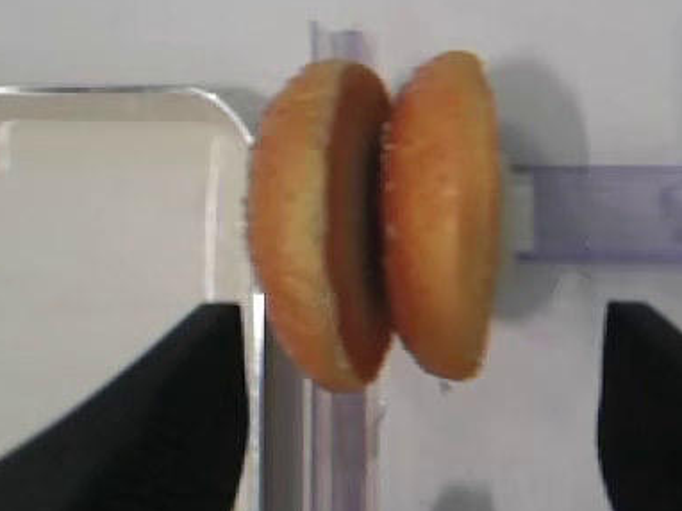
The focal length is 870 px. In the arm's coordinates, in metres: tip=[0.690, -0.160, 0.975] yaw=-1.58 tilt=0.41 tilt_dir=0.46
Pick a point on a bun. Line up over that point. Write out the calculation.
Bun: at (315, 211)
Spot straight below the gripper: (494, 276)
Gap right in the image ~ -0.041 m
Gap up in the image ~ 0.017 m
Image right, in the arm's axes = (cos(yaw), sin(yaw)) = (cos(-1.58), sin(-1.58)) = (-0.009, -1.000)
Image up, in the arm's axes = (-sin(yaw), cos(yaw)) = (1.000, -0.009)
Move = gap right * image right + gap up * image up = -0.041 * (-0.009, -1.000) + 0.017 * (1.000, -0.009) = (0.017, 0.041) m
Target = tip + move = (0.690, -0.160) + (0.017, 0.041) = (0.707, -0.119) m
Length of the move = sqrt(0.017**2 + 0.041**2) = 0.044 m
Lined up already (within 0.02 m)? 0.044 >= 0.02, so no
